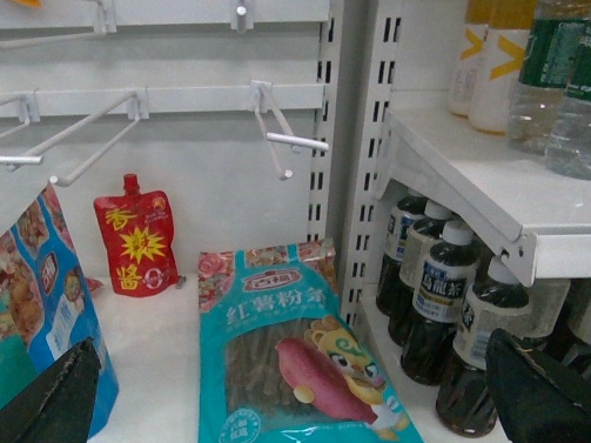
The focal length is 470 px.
Counting only the direction the gripper points, the teal snack bag at pixel (300, 408) is ahead of the jaw tips by 227 millimetres.
To bring the tool in line with the teal snack bag at pixel (300, 408), nudge it right.
In the wrist camera image, the vertical offset of the teal snack bag at pixel (300, 408) from the gripper's pointing line is 274 millimetres down.
